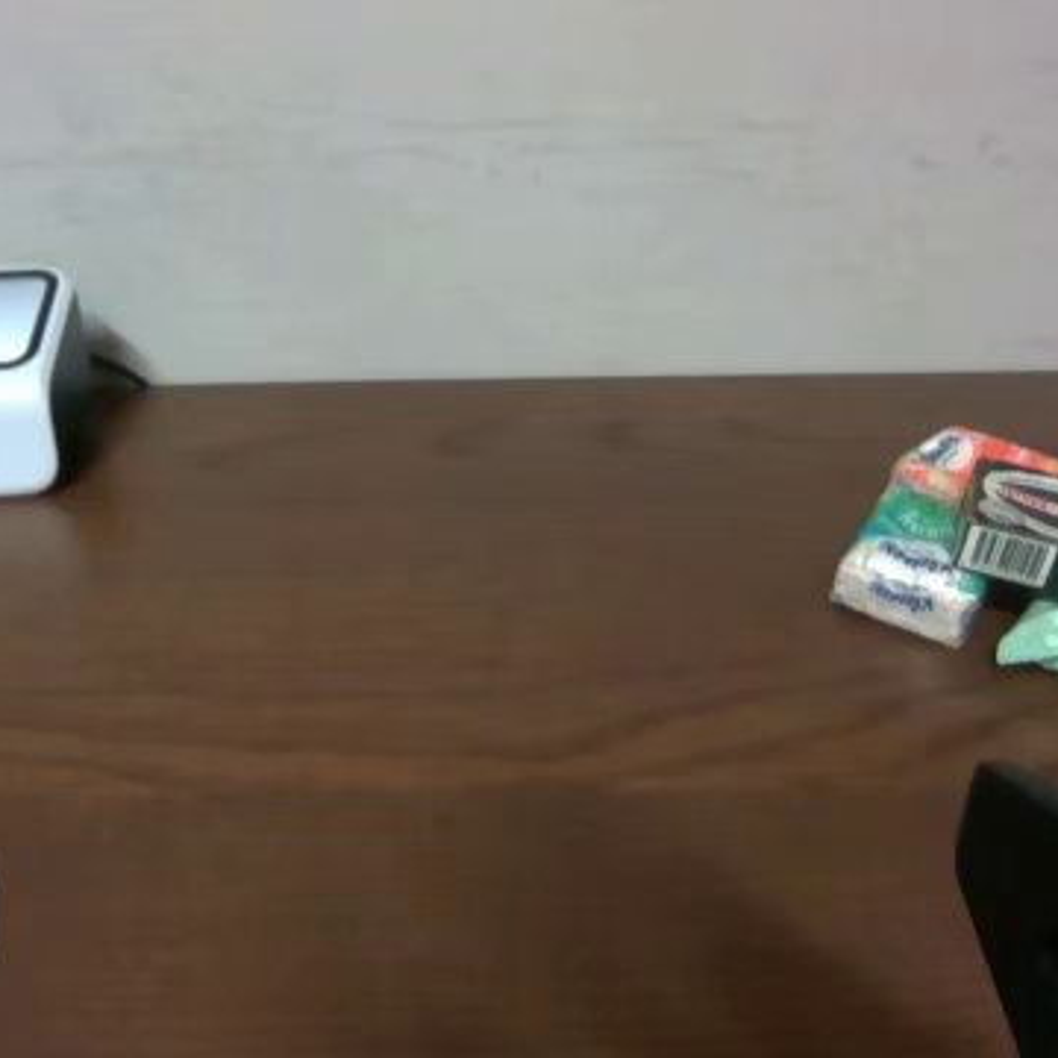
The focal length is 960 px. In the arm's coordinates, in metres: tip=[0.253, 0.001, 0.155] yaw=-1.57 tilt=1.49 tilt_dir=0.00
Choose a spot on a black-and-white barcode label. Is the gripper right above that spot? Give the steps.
Black-and-white barcode label: at (1000, 556)
Spot straight below the gripper: below the image
Gap right in the image ≈ 0.213 m
Gap up in the image ≈ 0.252 m
Image right, in the arm's axes = (cos(yaw), sin(yaw)) = (cos(-1.57), sin(-1.57)) = (0.001, -1.000)
Image up, in the arm's axes = (-sin(yaw), cos(yaw)) = (1.000, 0.001)
Move = gap right × image right + gap up × image up = 0.213 × (0.001, -1.000) + 0.252 × (1.000, 0.001) = (0.252, -0.213) m
Target = tip + move = (0.253, 0.001) + (0.252, -0.213) = (0.505, -0.212) m
Distance to move = √(0.252² + (-0.213)²) = 0.330 m
Lined up (within 0.02 m)? 0.330 ≥ 0.02, so no
